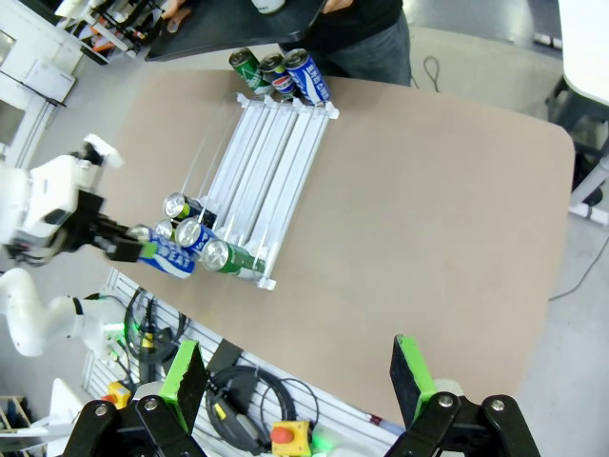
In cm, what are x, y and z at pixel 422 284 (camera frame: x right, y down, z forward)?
(19.3, 7.9, 54.7)

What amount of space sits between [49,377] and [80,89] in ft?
9.632

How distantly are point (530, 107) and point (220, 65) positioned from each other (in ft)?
6.278

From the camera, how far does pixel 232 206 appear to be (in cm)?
70.9

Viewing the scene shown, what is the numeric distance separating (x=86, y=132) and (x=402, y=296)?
3.219 m

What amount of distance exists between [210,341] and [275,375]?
0.650 feet

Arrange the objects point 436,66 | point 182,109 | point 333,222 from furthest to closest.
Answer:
point 436,66, point 182,109, point 333,222

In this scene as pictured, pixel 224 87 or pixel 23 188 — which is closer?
pixel 23 188

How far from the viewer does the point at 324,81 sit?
65.4 cm

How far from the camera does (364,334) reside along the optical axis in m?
0.561

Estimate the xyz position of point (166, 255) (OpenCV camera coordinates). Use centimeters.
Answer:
(-21.5, 3.0, 51.1)

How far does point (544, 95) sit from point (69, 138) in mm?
3831

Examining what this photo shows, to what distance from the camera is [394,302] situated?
0.556 metres

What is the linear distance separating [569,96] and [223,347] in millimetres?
1490

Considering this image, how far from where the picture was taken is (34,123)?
3080 mm

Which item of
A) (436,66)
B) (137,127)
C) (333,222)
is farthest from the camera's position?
(436,66)

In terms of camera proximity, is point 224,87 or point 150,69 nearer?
point 224,87

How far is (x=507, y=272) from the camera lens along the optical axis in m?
0.497

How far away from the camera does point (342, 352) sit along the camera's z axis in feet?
1.863

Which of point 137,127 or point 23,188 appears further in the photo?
point 137,127

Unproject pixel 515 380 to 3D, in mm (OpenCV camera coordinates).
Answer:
(338, 232, 453)

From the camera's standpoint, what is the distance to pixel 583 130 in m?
1.217

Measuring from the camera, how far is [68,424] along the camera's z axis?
83.2 centimetres
